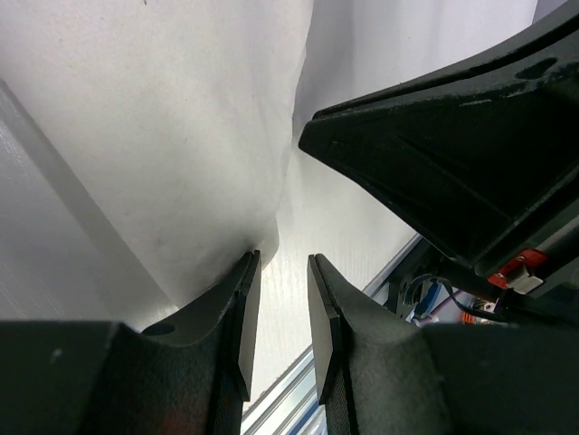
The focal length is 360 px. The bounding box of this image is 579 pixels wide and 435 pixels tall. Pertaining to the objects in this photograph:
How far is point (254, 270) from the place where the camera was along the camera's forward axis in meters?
0.13

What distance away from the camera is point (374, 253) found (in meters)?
0.26

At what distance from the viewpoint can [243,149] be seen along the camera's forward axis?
0.428ft

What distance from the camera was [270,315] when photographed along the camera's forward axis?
0.590 ft

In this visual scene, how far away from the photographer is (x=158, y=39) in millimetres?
95

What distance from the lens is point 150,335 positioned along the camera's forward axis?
7.0 cm

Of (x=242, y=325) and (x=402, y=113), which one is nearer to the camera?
(x=242, y=325)

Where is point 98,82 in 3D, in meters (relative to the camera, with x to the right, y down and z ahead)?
(-0.048, -0.034, 0.087)

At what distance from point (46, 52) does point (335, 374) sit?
0.09 m

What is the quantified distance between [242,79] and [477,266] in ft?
0.34

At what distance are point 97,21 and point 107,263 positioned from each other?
64 mm

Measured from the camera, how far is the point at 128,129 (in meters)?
0.10

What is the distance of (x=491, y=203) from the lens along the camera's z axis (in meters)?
0.12

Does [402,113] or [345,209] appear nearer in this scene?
[402,113]

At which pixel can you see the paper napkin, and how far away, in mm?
[172, 136], 107 mm

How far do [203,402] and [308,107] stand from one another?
123mm

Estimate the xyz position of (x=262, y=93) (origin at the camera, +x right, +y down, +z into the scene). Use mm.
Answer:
(-10, -46, 129)

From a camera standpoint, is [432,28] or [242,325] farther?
[432,28]
